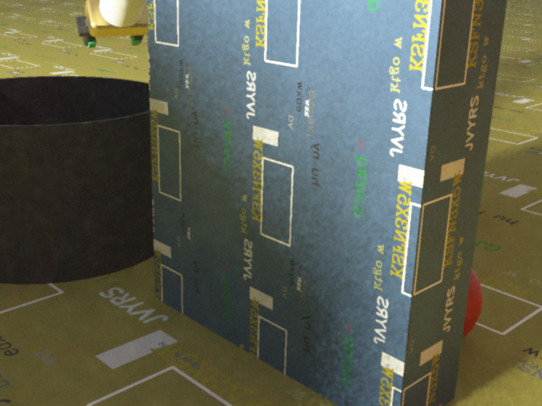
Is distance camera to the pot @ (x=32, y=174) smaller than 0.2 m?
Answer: no
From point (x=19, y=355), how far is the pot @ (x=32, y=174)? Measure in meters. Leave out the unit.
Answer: 0.124
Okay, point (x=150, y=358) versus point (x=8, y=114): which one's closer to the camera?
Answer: point (x=150, y=358)
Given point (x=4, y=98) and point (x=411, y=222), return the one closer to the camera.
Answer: point (x=411, y=222)
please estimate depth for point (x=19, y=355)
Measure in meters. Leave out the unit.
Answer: 0.413
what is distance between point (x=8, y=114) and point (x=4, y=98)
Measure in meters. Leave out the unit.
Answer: 0.015
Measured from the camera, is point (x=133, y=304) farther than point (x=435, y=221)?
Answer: yes
